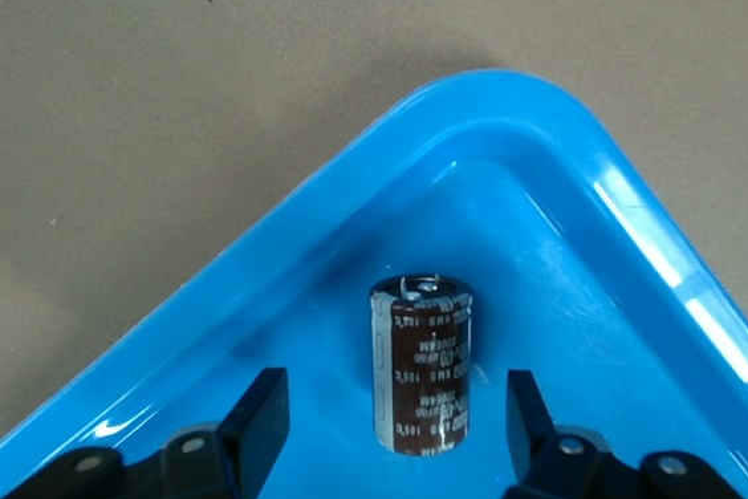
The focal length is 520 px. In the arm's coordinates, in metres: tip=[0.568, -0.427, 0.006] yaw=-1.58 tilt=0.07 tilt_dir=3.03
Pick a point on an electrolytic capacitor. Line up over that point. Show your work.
Electrolytic capacitor: at (425, 364)
Spot straight below the gripper: (396, 408)
Offset right in the image ≈ 0.010 m
Offset up in the image ≈ 0.024 m
Image right, in the arm's axes = (cos(yaw), sin(yaw)) = (cos(-1.58), sin(-1.58)) = (-0.009, -1.000)
Image up, in the arm's axes = (-sin(yaw), cos(yaw)) = (1.000, -0.009)
Move = offset right * image right + offset up * image up = 0.010 * (-0.009, -1.000) + 0.024 * (1.000, -0.009) = (0.024, -0.010) m
New position = tip + move = (0.568, -0.427) + (0.024, -0.010) = (0.592, -0.437) m
Distance to move = sqrt(0.024^2 + (-0.010)^2) = 0.026 m
Lined up to begin with (within 0.02 m)? 0.026 >= 0.02, so no
